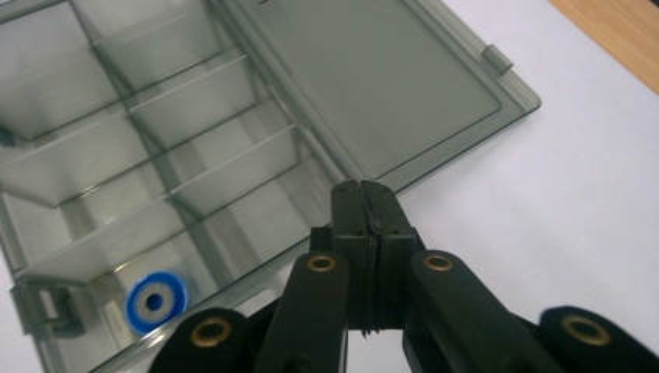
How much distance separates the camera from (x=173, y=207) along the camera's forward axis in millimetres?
154

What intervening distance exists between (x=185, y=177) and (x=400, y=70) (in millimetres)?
149

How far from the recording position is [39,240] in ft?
0.581

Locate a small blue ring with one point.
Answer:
[157,300]

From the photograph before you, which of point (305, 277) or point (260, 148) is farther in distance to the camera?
point (260, 148)

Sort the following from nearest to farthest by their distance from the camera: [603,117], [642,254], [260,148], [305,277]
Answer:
[305,277]
[260,148]
[642,254]
[603,117]

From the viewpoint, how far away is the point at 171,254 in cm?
17.4

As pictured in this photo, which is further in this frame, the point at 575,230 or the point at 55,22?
the point at 55,22

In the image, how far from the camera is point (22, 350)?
15.9cm

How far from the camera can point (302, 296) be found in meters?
0.063

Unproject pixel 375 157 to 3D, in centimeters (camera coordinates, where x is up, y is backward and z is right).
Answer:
(1.8, -19.8, 2.8)

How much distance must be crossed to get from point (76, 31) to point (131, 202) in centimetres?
13.5

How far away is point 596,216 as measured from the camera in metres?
0.189

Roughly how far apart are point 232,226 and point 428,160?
0.117 meters

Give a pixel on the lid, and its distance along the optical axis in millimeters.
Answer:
[373, 86], 216 millimeters

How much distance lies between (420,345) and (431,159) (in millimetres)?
145

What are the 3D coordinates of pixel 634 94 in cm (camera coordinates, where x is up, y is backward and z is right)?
(6.1, -21.8, 20.0)

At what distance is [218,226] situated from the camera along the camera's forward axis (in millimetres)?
180

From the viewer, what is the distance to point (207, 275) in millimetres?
171
